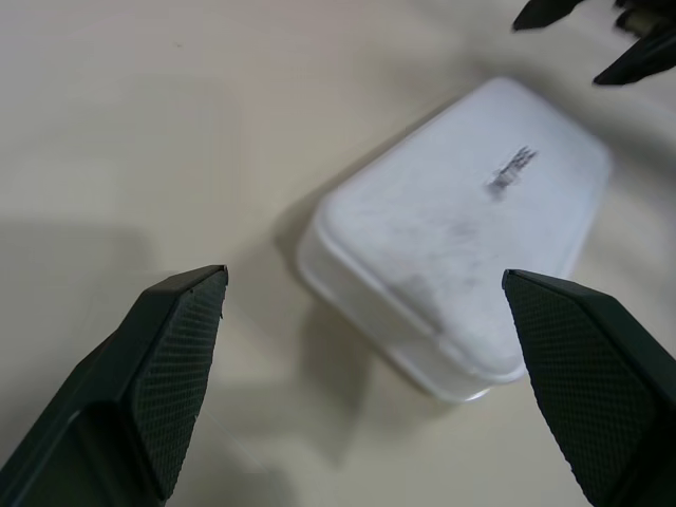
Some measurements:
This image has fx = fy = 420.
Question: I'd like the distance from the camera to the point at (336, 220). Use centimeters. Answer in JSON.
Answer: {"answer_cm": 12.4}

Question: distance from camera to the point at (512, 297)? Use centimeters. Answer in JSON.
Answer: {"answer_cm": 9.9}

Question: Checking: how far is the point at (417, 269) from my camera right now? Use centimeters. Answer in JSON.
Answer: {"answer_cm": 12.2}

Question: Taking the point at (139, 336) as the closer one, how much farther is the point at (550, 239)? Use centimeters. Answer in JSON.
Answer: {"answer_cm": 8.3}

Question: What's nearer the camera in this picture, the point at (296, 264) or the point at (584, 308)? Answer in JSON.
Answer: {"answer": "point at (584, 308)"}

